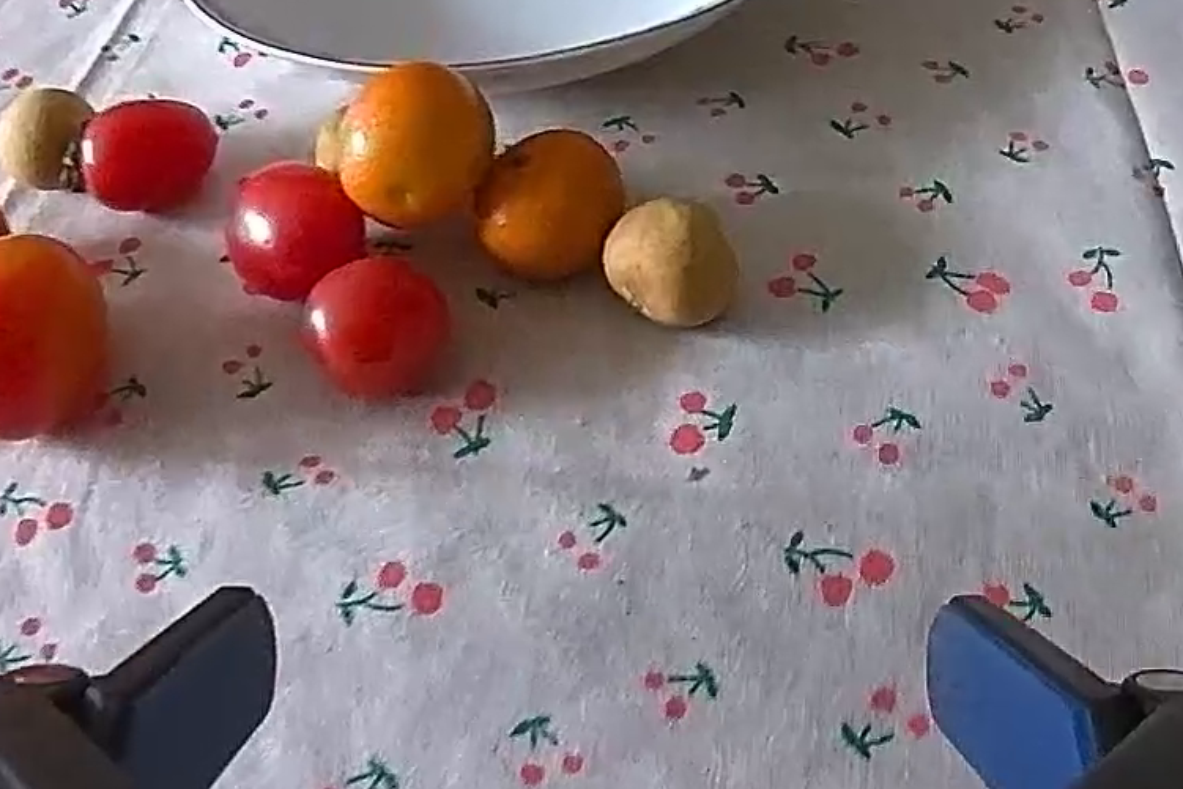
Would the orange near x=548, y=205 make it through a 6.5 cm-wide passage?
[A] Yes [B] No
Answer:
[A] Yes
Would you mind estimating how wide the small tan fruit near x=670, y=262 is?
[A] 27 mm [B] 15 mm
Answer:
[A] 27 mm
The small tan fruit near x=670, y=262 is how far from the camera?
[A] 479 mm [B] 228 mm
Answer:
[B] 228 mm
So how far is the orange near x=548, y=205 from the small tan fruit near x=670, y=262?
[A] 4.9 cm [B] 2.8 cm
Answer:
[B] 2.8 cm
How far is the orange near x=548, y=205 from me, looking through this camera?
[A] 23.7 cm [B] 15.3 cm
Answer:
[A] 23.7 cm
